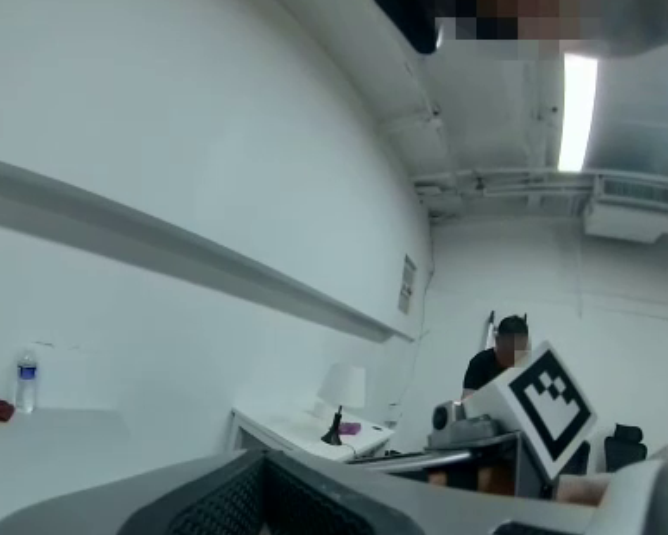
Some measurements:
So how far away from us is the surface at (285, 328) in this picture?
The surface at (285, 328) sits about 127.7 cm away.
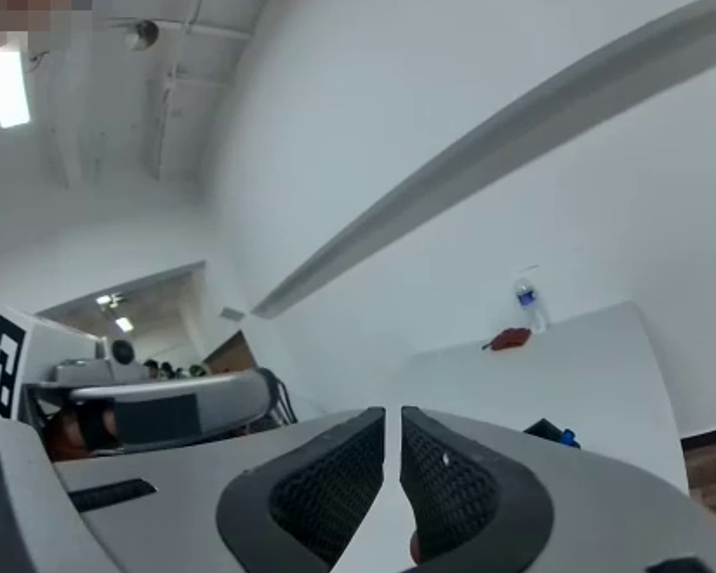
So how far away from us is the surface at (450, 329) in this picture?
The surface at (450, 329) sits about 107.8 cm away.
